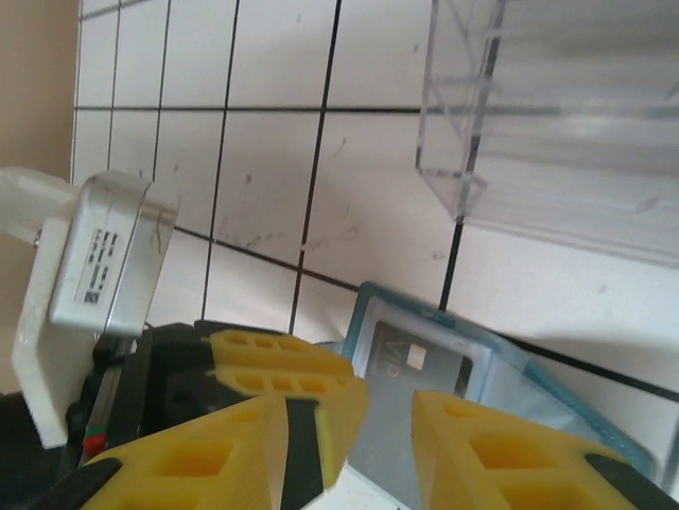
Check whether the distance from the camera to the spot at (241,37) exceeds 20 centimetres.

yes

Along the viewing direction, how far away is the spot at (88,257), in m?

Approximately 0.106 metres.

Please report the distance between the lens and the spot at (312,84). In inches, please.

10.2 inches from the camera.

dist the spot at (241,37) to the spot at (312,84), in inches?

About 3.4 inches apart.

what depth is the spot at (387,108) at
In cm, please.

Depth: 22.5 centimetres.

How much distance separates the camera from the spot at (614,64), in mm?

Estimated at 159 millimetres.

